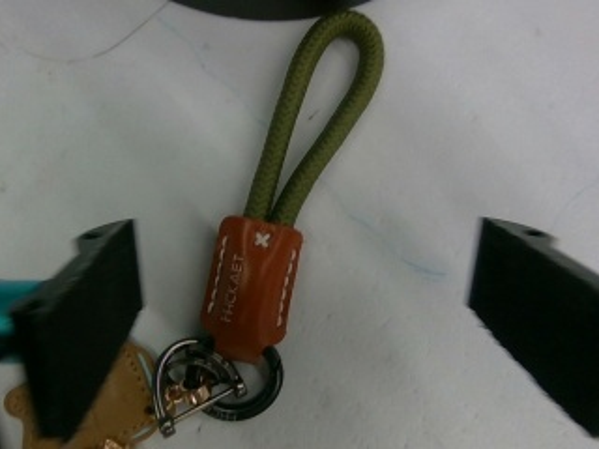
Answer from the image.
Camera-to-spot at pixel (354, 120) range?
12.1 cm
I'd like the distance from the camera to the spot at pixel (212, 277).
10.9 cm
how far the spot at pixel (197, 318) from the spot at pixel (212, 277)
1.7 cm
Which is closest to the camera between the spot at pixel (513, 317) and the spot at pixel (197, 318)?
The spot at pixel (513, 317)
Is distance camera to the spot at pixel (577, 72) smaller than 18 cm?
Yes
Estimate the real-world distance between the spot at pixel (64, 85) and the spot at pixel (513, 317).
13.0 cm
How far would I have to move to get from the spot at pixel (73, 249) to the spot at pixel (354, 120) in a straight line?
9.0 cm
